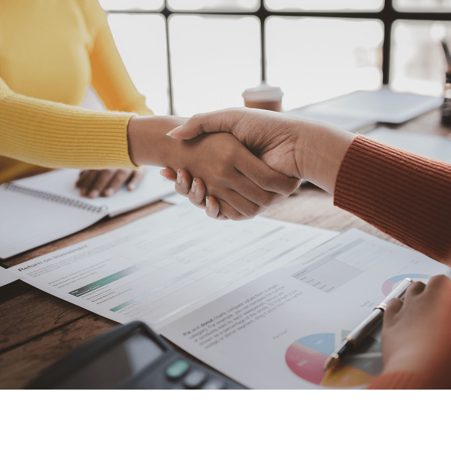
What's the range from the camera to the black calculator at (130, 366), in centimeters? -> 46.8 centimeters
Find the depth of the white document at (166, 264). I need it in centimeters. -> 64.5 centimeters
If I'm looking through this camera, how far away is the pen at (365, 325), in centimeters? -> 51.7 centimeters
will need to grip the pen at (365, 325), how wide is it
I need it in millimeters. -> 10 millimeters
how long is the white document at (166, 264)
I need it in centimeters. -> 31.1 centimeters
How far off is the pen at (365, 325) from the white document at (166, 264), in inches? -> 8.3 inches
